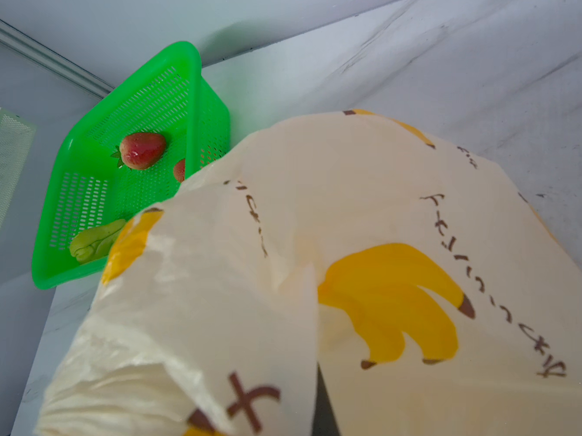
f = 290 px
Please state how far the red-green fruit near (140, 148) has to travel left/right, up/down and forward/back, in directions relative to the camera, to get to the green basket near (163, 101).
=> 0.052 metres right, 0.063 metres up, 0.030 metres back
Would you say the red-green fruit near (140, 148) is wider than 0.16 metres? (yes/no)
=> no
